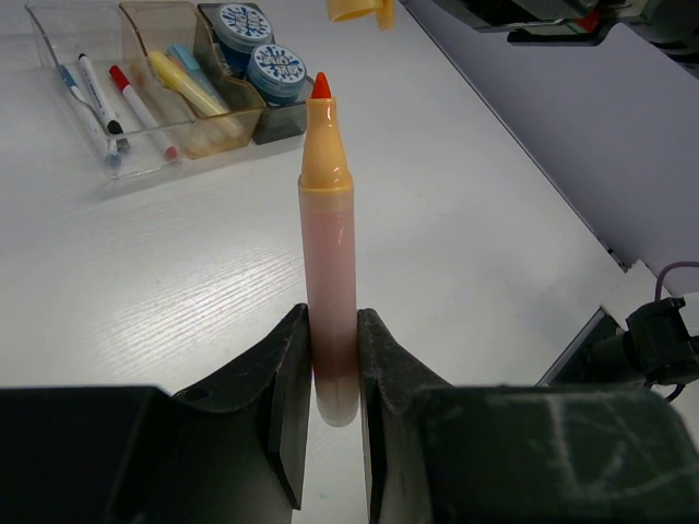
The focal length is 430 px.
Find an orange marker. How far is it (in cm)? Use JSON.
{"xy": [326, 186], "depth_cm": 10.3}
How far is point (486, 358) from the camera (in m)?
0.50
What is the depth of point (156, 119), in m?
0.44
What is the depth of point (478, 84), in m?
0.85
